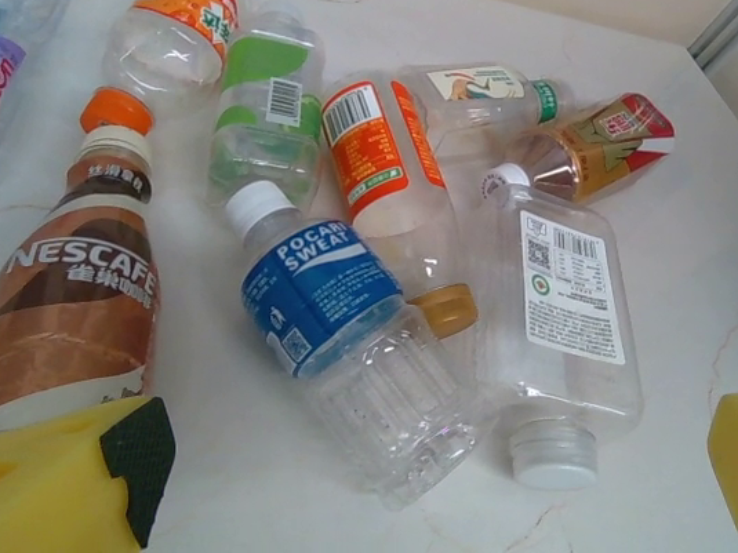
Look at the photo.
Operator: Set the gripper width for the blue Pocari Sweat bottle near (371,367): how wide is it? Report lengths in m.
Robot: The blue Pocari Sweat bottle near (371,367): about 0.060 m.
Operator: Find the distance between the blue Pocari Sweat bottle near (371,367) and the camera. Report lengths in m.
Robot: Approximately 0.219 m.
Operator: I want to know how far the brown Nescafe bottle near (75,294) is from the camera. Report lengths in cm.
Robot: Close to 18.8 cm.
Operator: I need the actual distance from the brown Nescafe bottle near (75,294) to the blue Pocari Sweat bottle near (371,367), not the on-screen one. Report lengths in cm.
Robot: Best guess: 11.0 cm.
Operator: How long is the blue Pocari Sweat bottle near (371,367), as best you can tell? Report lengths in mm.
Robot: Maybe 157 mm.
